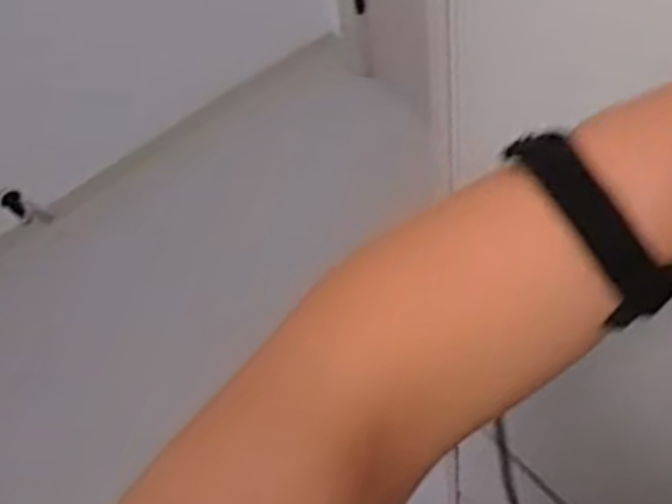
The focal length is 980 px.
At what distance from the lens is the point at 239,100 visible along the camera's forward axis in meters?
1.96

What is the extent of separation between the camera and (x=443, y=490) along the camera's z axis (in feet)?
4.12

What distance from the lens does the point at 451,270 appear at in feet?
1.15

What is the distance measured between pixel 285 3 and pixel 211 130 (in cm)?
28.9

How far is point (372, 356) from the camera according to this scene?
13.46 inches

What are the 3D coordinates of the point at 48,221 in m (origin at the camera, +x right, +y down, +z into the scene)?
(-0.511, -0.055, 1.831)

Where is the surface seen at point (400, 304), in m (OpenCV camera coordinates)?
(0.023, 0.019, 0.349)

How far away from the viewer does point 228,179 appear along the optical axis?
6.706 feet

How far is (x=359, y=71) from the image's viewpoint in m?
1.93

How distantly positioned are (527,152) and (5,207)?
4.866 feet

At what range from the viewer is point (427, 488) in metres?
1.25

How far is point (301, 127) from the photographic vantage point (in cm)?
202.0

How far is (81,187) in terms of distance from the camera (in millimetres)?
1860

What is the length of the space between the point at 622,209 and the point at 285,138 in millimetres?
1727

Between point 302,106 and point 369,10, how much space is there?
0.26m

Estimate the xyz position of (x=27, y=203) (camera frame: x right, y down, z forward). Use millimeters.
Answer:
(-521, -84, 1744)
